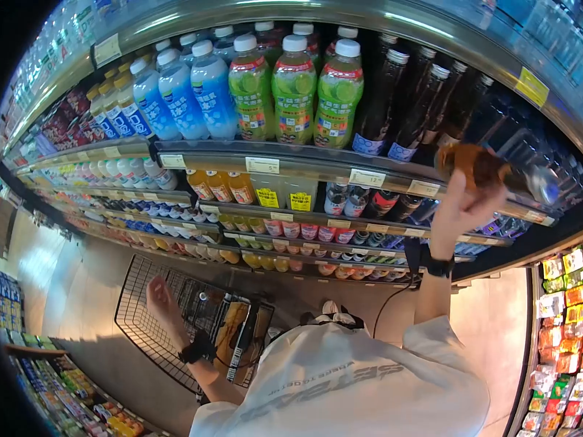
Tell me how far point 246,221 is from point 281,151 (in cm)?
45.9

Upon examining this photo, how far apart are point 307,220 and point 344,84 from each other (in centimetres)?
43.2

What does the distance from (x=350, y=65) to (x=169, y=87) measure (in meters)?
0.278

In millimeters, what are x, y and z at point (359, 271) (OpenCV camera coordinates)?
(376, 295, 1186)

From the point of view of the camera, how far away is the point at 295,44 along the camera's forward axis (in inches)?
8.74

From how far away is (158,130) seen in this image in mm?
363

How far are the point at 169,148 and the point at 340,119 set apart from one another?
355 mm

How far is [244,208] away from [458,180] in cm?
54.8

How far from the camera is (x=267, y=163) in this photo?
40.7 centimetres

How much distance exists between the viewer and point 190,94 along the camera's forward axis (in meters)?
0.309

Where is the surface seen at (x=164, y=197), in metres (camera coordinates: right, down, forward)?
(-0.415, -0.070, 0.644)

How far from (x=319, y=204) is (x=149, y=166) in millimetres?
503

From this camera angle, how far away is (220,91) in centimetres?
30.6

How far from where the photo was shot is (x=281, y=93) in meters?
0.276

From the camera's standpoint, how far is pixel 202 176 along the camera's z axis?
0.555m

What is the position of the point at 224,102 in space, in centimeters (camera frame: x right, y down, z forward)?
(-11.7, -19.0, 32.5)

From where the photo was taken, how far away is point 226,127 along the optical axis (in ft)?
1.209

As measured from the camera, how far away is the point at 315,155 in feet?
1.288
